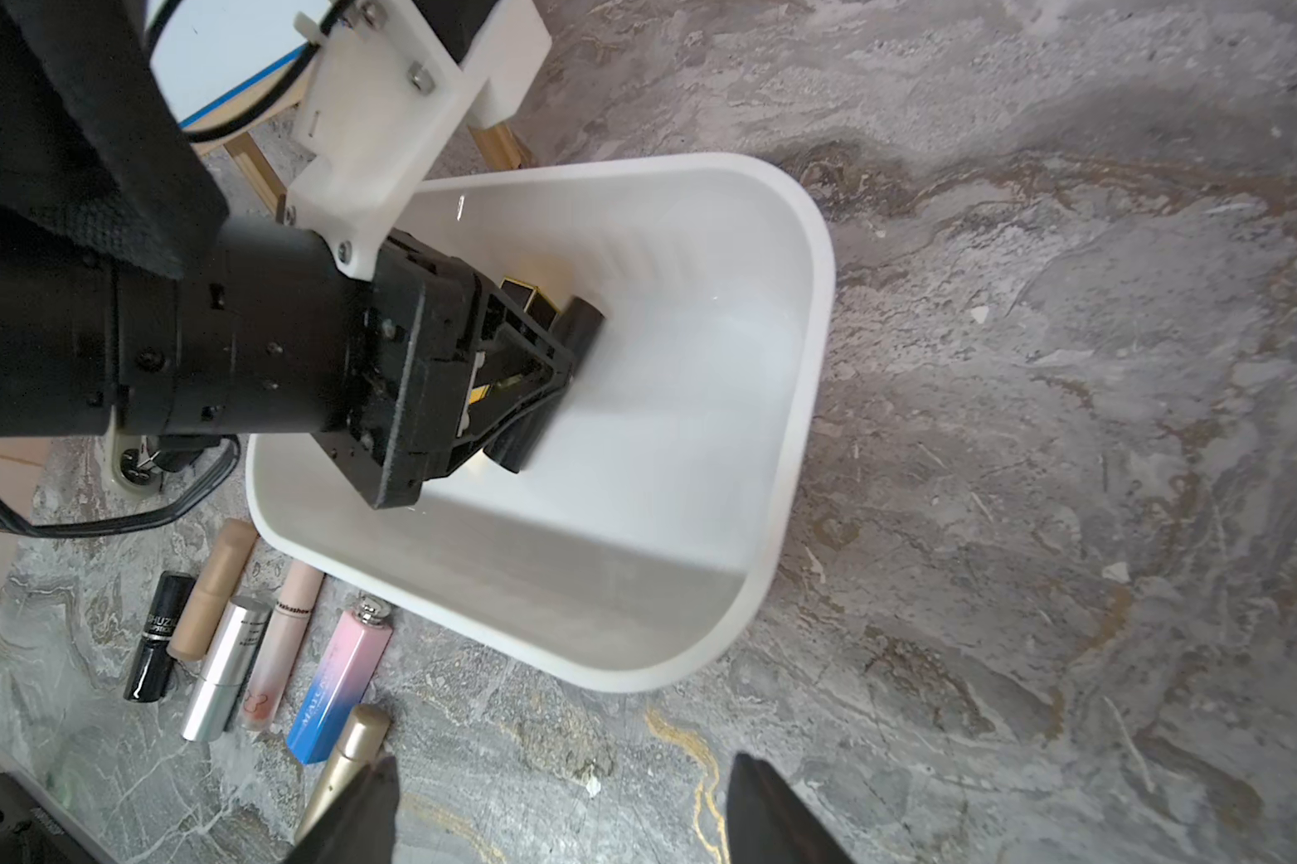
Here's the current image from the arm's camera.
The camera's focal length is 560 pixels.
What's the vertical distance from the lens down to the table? It's 220 mm up.
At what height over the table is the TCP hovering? I'd estimate 126 mm.
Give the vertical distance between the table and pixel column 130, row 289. Its height is 170 mm.
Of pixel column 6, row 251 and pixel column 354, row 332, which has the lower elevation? Pixel column 354, row 332 is lower.
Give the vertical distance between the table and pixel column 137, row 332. Its height is 166 mm.
